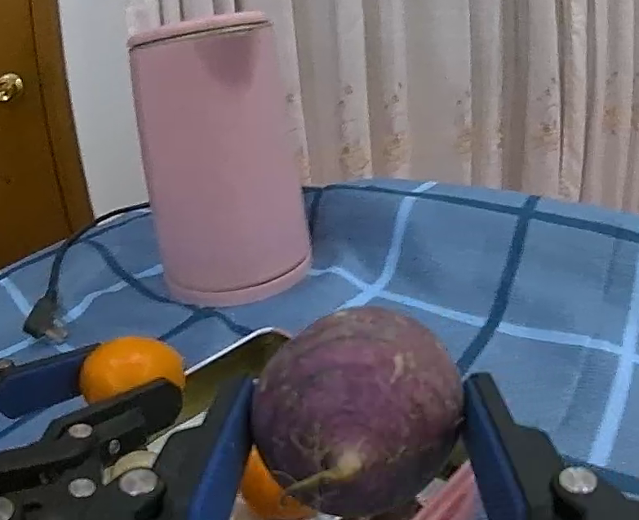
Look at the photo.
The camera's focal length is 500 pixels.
In this image, the depth of the point at <219, 180> is roughly 0.374 m.
Relative to the camera, the round purple fruit at <358, 422> sits at a depth of 0.092 m.
Measured from the camera, the point at <630, 145> is 1.540 m away.
